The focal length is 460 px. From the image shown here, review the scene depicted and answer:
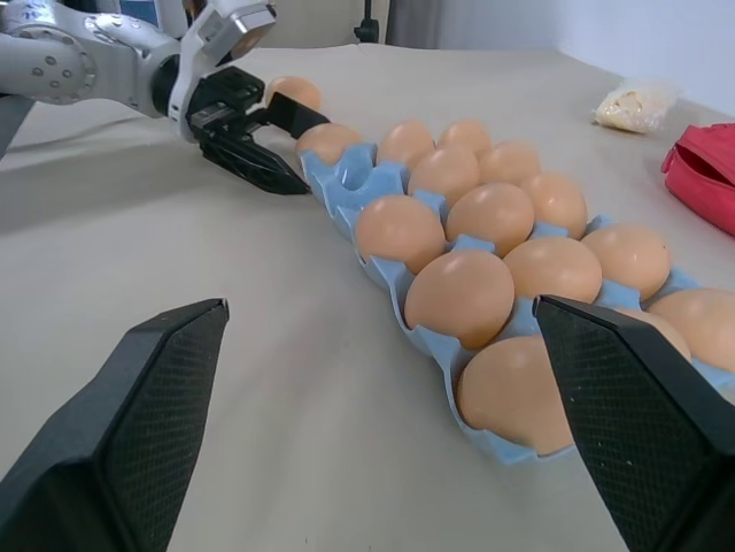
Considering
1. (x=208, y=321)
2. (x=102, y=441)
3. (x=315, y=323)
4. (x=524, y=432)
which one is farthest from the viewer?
(x=315, y=323)

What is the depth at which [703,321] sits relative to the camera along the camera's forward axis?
200 millimetres

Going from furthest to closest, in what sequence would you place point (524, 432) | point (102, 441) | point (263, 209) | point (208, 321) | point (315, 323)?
point (263, 209), point (315, 323), point (524, 432), point (208, 321), point (102, 441)

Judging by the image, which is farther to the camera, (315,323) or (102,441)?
(315,323)

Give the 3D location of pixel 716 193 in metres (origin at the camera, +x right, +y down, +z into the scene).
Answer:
(0.275, -0.063, 0.349)

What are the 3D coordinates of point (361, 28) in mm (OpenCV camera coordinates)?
(-1, -591, 1086)

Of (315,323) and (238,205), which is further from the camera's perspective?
(238,205)

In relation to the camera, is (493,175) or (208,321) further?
(493,175)

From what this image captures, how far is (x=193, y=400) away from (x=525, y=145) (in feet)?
0.952

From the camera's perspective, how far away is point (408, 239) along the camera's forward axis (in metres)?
0.223

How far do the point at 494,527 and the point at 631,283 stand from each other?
0.135m

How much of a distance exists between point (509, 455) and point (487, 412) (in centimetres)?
1.6

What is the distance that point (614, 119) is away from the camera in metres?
0.506

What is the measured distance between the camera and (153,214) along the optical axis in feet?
0.994

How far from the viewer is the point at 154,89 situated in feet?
1.102

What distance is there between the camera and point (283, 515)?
154 mm

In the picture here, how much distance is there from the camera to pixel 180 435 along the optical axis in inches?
2.99

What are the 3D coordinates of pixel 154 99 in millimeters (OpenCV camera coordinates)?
(-156, -132, 341)

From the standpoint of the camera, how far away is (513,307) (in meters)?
0.202

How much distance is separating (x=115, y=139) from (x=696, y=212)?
1.596 ft

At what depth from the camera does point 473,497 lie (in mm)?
161

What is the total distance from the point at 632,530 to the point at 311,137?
297 millimetres

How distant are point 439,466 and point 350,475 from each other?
3.4 cm
